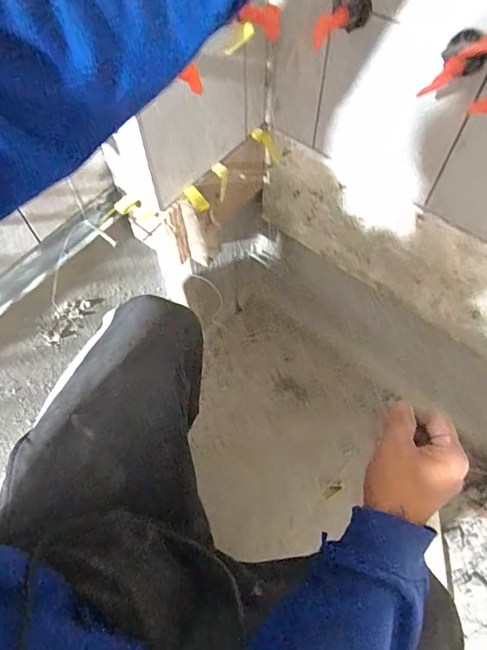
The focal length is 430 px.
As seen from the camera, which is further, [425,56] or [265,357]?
[265,357]

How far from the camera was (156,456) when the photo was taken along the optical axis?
47.7cm

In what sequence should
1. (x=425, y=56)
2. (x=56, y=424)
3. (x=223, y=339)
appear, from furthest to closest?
1. (x=223, y=339)
2. (x=56, y=424)
3. (x=425, y=56)

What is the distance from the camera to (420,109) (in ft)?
1.440

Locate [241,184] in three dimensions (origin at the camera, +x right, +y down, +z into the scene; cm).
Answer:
(-0.4, -18.6, 61.5)

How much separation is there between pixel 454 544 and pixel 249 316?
1.723 ft

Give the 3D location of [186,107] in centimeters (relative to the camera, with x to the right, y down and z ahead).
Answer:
(-5.8, -21.1, 45.8)

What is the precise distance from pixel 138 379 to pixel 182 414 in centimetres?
6.5

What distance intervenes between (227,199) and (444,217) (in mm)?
269

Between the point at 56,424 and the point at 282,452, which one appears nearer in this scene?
the point at 56,424

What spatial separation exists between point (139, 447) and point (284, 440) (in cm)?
36.0

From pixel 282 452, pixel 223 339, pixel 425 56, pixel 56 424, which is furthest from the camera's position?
pixel 223 339

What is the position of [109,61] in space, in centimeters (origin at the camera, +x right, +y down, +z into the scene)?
(-6.4, -12.3, 22.1)

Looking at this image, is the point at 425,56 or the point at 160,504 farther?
the point at 160,504

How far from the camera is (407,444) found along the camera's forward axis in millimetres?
340

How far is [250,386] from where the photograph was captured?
32.71 inches

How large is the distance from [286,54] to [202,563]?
553 millimetres

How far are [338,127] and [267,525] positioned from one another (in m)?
0.622

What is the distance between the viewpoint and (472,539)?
2.217 ft

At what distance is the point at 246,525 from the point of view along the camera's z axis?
0.748 metres

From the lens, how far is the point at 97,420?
460 mm

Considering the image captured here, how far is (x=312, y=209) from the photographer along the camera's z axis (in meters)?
0.628

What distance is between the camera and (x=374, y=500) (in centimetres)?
32.8
